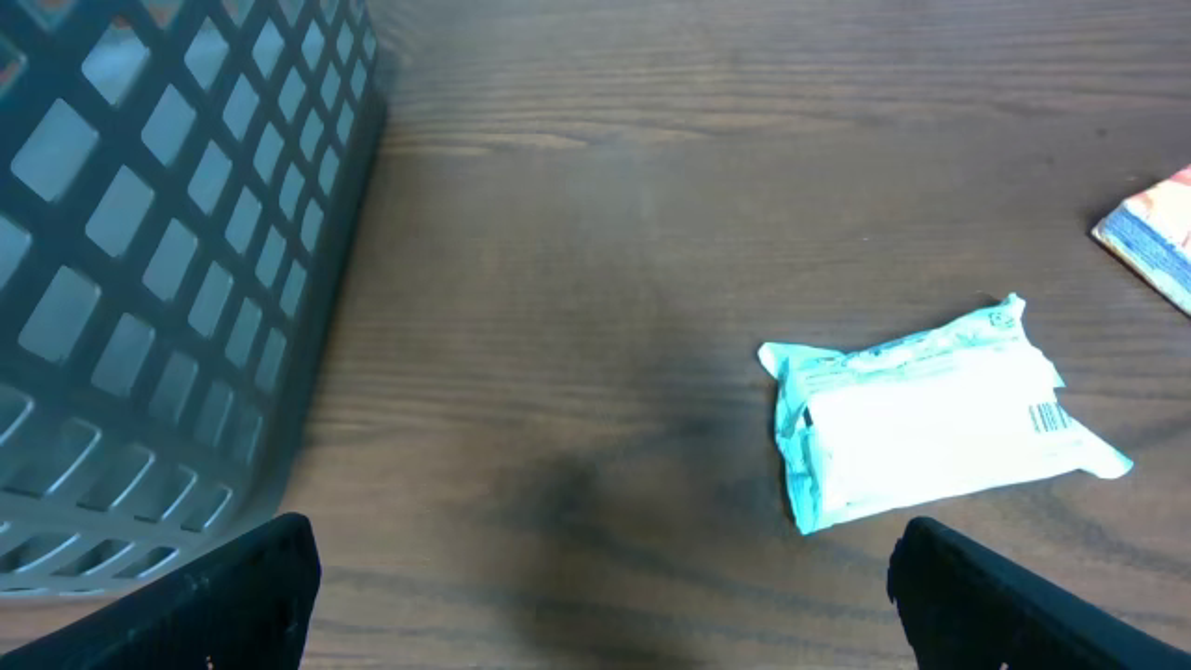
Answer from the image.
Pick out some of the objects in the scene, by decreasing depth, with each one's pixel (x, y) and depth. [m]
- light blue plastic packet: [964, 406]; 0.238 m
- gray plastic basket: [183, 181]; 0.196 m

